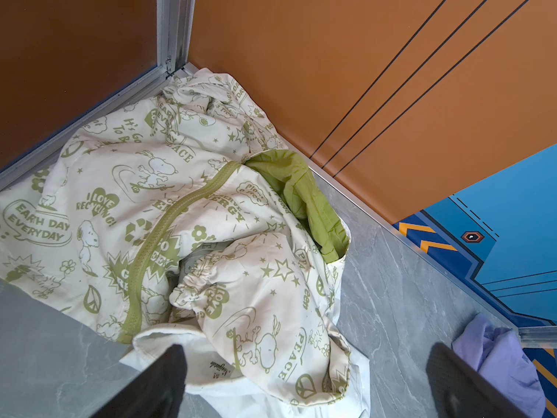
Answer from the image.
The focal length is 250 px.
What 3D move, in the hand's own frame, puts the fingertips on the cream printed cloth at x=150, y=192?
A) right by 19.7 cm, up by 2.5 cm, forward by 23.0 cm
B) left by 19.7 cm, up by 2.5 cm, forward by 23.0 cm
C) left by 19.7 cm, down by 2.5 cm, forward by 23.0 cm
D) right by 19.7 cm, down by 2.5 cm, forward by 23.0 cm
C) left by 19.7 cm, down by 2.5 cm, forward by 23.0 cm
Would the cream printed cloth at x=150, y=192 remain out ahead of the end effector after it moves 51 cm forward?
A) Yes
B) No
B) No
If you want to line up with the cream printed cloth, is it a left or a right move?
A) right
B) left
B) left
